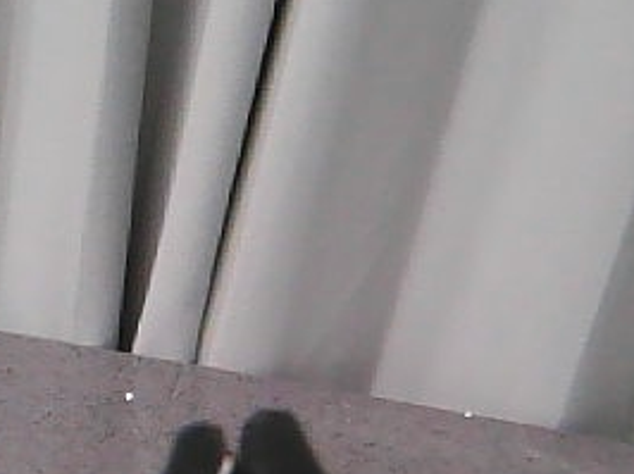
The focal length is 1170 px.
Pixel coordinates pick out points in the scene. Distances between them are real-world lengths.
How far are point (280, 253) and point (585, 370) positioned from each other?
0.666 ft

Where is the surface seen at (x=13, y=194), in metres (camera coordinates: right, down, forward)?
(-0.190, -0.027, 0.724)

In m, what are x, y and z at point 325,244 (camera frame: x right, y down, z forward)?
(0.005, 0.004, 0.735)

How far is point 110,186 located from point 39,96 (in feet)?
0.227

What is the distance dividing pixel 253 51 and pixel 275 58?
0.047 feet

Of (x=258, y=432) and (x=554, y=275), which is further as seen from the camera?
(x=554, y=275)

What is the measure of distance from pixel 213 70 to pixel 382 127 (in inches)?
4.39

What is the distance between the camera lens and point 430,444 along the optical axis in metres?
0.717

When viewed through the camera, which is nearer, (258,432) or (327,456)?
(258,432)

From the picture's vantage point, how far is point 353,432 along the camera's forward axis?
712 mm

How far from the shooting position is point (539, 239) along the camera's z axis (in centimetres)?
72.9

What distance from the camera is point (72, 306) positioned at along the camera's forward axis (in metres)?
0.736

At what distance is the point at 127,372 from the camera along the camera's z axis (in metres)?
0.727

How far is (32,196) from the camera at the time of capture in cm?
71.8

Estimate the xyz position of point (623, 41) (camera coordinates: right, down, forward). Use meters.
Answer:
(0.171, -0.110, 0.673)

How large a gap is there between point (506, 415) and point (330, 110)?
0.236m

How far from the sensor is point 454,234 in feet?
2.475

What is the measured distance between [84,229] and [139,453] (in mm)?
144

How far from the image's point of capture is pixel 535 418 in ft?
2.509

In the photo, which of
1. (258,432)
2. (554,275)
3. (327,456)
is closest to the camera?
(258,432)

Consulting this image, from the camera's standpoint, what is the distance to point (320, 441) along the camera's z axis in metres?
0.698

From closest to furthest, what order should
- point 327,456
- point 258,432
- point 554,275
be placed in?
point 258,432
point 327,456
point 554,275
